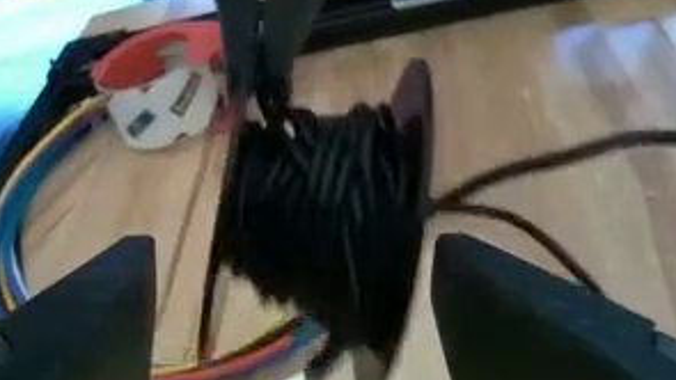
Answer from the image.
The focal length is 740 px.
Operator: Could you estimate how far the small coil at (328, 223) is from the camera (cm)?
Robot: 12.5 cm
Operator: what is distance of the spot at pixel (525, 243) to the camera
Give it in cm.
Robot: 37.2 cm
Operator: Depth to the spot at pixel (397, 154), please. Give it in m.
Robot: 0.131 m
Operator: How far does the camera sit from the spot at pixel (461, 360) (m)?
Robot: 0.094 m
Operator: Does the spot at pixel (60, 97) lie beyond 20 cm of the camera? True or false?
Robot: true
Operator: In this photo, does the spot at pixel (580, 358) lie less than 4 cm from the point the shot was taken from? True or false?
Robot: false
